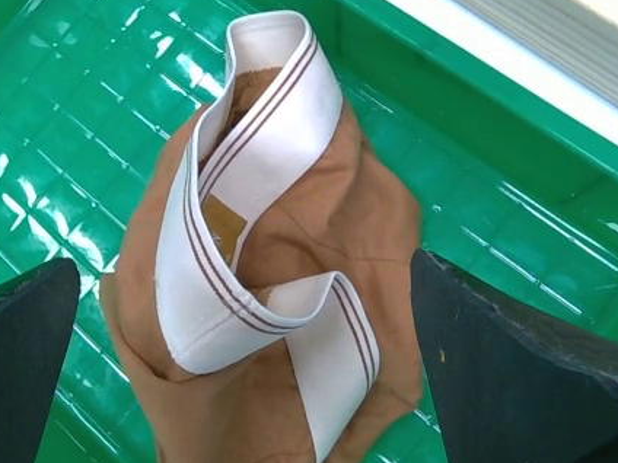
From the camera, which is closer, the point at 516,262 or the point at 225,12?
the point at 516,262

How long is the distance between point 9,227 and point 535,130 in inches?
10.12

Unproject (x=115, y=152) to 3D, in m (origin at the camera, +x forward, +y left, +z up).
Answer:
(0.295, 0.102, 0.042)

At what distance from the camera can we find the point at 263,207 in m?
0.25

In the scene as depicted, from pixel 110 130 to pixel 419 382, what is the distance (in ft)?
0.65

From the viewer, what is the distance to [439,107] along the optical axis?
258 mm

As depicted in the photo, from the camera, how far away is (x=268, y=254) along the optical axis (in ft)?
0.82

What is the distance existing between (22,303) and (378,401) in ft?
0.54

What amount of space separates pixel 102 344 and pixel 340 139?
0.15 m

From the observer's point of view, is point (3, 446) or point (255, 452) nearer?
point (3, 446)

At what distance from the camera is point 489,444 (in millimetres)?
104

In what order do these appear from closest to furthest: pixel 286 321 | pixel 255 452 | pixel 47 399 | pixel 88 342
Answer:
pixel 47 399 → pixel 286 321 → pixel 255 452 → pixel 88 342

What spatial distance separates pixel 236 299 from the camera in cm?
17.6

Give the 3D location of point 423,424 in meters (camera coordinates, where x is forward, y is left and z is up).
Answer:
(0.264, -0.050, -0.085)

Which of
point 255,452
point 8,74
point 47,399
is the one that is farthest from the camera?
point 8,74

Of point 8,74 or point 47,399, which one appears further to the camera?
point 8,74

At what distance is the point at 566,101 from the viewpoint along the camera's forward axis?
0.28 meters

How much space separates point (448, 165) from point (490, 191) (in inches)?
0.89

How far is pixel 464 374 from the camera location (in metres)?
0.12

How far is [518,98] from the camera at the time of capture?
0.22 metres

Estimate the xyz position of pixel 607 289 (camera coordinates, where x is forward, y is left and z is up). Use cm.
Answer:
(26.5, -13.1, -2.5)

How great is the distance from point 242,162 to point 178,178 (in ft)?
0.12

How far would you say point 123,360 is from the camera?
0.20 meters
